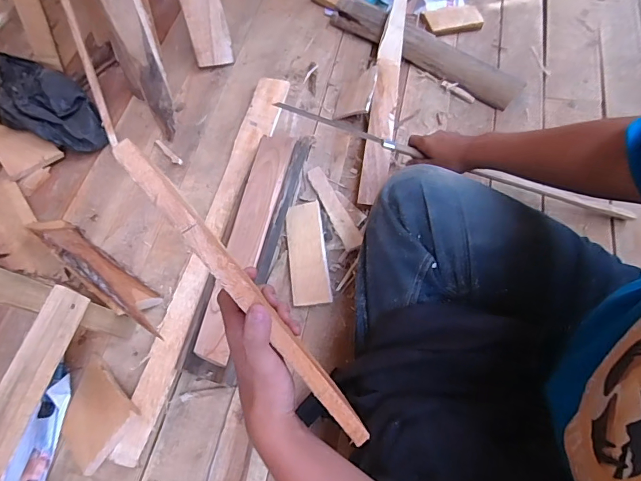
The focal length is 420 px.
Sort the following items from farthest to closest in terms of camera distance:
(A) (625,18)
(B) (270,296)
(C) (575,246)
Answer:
1. (A) (625,18)
2. (C) (575,246)
3. (B) (270,296)

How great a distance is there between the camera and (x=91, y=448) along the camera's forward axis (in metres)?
0.547

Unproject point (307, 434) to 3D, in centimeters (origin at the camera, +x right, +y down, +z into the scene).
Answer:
(-1.1, 15.9, 34.4)

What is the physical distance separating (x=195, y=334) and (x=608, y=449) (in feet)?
1.654

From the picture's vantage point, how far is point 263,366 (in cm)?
31.4

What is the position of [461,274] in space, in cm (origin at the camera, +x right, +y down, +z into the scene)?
(16.7, 4.0, 49.6)

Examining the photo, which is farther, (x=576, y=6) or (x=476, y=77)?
(x=576, y=6)

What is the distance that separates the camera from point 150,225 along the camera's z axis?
0.748 meters

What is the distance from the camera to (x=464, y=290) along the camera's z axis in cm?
49.8

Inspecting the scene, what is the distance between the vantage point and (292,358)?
327 mm

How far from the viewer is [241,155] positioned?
0.780 m

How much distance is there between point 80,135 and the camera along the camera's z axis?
0.770 metres

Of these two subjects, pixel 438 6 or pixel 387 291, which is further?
pixel 438 6

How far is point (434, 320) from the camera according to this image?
1.503 feet

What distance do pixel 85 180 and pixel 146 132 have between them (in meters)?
0.150

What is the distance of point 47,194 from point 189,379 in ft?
1.463

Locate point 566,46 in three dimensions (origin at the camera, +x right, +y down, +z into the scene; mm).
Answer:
(521, -410, 885)

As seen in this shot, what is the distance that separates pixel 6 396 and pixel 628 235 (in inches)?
34.29

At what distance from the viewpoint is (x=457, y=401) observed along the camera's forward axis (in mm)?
420

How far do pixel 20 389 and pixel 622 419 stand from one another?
542 millimetres

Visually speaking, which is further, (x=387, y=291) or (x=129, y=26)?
(x=129, y=26)

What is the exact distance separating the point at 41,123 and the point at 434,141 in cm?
68.3

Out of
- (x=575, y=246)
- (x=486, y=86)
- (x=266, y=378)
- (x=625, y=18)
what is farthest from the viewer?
(x=625, y=18)
